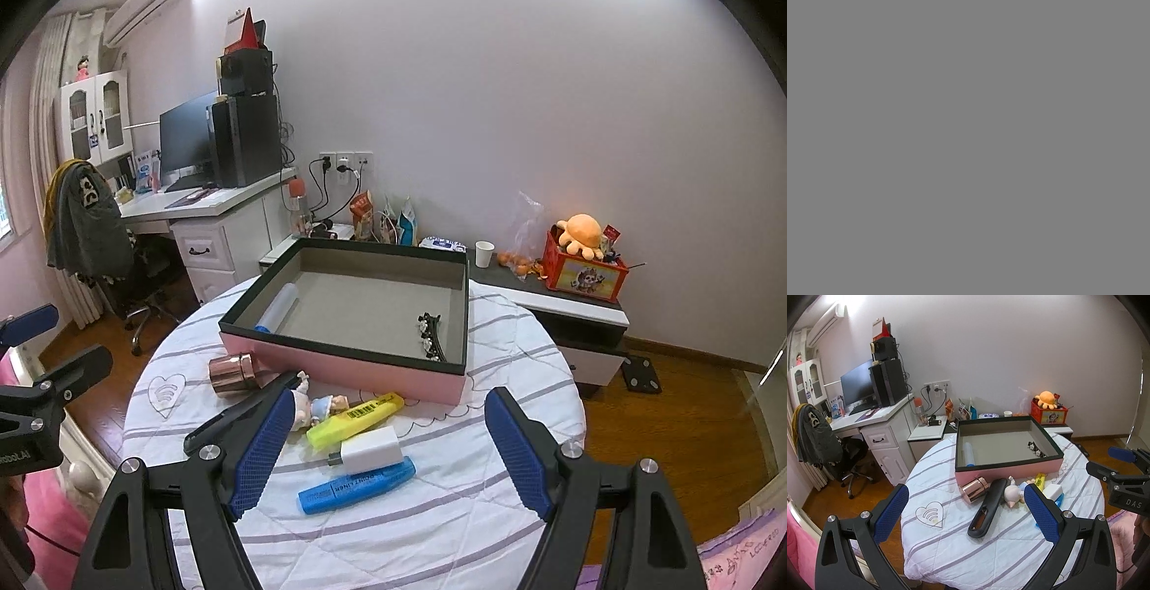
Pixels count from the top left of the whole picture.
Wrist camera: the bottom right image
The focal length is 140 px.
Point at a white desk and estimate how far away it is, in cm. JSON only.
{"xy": [877, 420], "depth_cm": 80.1}
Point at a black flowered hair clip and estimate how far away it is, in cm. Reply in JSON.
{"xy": [1035, 451], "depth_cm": 38.3}
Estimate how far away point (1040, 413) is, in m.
1.057
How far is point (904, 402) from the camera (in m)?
1.045
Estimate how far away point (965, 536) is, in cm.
22.3
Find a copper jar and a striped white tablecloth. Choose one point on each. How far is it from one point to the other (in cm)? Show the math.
Copper jar: pixel (974, 491), depth ≈ 27.3 cm
Striped white tablecloth: pixel (959, 544), depth ≈ 20.9 cm
Gap across the image ≈ 9.2 cm
Depth gap = 27.3 - 20.9 = 6.4 cm
Total distance = √(gap across the image² + depth gap²) = √(9.2² + 6.4²) = 11.2 cm
